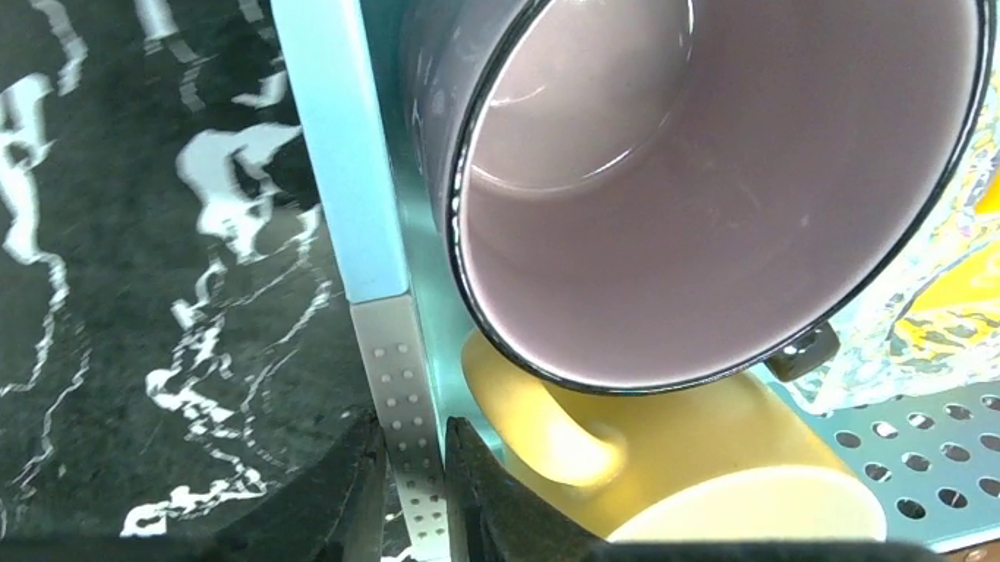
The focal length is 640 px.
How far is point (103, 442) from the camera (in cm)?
22.2
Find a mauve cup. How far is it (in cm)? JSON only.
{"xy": [688, 148], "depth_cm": 15.3}
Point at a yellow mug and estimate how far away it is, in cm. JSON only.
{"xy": [697, 463], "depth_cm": 12.5}
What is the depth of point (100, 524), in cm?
24.6
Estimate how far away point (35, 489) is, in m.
0.230
